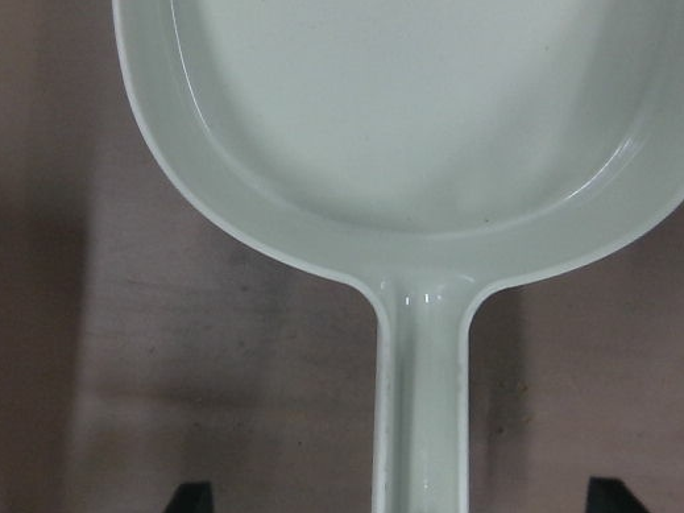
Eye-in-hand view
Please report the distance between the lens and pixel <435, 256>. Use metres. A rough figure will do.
Its depth is about 0.24 m.
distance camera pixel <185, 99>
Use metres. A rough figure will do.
That's 0.25 m.
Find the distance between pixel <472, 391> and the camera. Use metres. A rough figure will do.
Looks like 0.27 m.
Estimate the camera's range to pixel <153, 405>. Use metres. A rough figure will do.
I'd say 0.27 m.
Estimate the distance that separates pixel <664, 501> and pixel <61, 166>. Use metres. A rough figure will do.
They're about 0.30 m apart.
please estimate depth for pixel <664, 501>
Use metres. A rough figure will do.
About 0.27 m from the camera.
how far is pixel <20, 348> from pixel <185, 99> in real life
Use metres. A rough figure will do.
I get 0.13 m.
